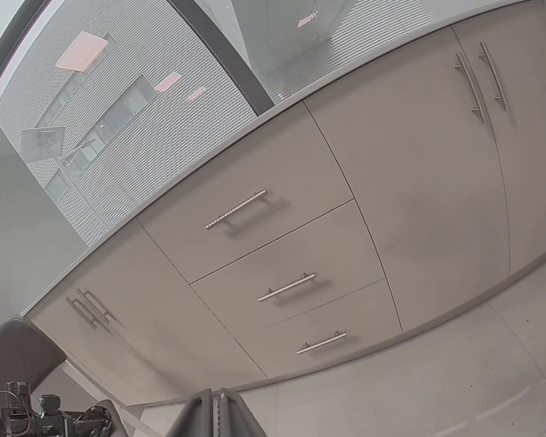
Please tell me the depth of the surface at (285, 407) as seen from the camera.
0.720 metres
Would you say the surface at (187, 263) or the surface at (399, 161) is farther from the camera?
The surface at (187, 263)
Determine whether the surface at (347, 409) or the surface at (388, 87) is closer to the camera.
The surface at (388, 87)
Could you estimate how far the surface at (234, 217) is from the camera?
0.545 metres
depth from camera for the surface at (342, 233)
0.560 metres
